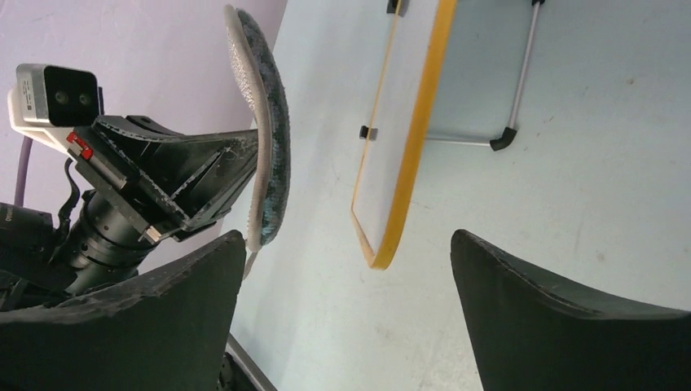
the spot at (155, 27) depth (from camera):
55.3 cm
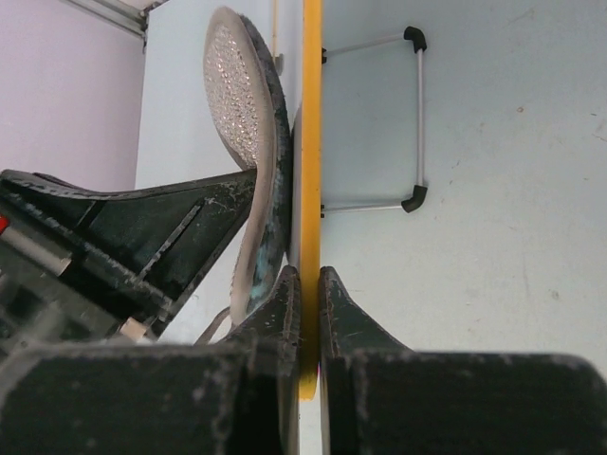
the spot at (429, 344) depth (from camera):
32.1 cm
